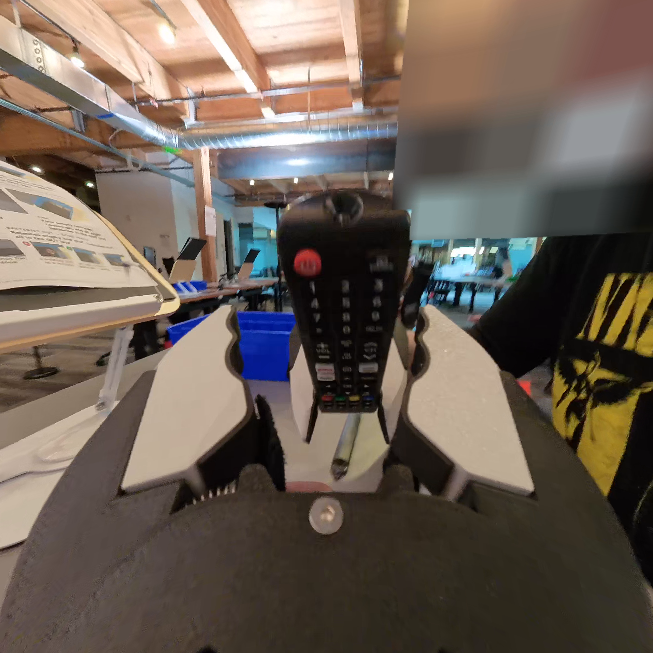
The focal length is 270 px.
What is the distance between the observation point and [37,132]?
450.4 cm

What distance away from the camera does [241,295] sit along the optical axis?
12.198 ft

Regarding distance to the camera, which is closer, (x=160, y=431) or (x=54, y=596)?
(x=54, y=596)

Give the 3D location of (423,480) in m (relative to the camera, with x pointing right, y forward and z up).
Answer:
(0.024, 0.069, -0.039)

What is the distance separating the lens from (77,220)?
1.307 feet

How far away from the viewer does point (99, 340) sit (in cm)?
377.7

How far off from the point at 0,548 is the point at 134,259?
36.8 centimetres

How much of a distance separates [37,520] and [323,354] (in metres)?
0.12

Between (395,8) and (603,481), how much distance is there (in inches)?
157.36

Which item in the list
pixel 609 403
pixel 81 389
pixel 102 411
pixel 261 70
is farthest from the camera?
pixel 261 70

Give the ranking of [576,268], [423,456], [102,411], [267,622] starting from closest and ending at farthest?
[267,622], [423,456], [576,268], [102,411]

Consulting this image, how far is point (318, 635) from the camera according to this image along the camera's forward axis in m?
0.04

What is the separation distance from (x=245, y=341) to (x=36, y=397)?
8.870 feet

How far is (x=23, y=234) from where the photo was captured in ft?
1.02

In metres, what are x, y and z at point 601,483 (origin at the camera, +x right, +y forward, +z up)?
(0.260, 0.261, -0.149)

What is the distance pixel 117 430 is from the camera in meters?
0.07

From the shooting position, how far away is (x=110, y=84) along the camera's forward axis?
372.2cm

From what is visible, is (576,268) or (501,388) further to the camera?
(576,268)

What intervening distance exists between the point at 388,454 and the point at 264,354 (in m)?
0.29

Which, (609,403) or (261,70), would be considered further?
(261,70)

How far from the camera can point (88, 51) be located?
321.3 cm

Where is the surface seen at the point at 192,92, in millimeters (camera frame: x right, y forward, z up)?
(-1908, 3909, 3320)

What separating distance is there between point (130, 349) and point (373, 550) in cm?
295.0
